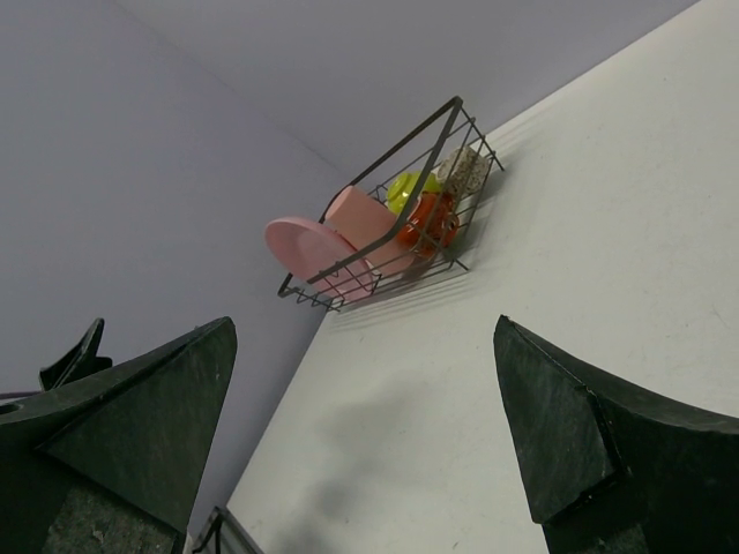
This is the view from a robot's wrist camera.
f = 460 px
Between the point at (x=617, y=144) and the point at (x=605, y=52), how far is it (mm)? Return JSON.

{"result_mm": 195}

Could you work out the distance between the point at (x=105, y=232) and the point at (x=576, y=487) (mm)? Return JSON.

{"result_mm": 871}

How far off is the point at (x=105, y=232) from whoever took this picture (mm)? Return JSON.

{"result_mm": 782}

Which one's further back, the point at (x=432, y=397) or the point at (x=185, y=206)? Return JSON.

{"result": "point at (x=185, y=206)"}

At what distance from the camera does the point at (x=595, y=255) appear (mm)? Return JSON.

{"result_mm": 394}

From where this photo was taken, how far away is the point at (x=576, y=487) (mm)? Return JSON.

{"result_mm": 87}

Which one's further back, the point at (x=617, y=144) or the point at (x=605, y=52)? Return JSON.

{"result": "point at (x=605, y=52)"}

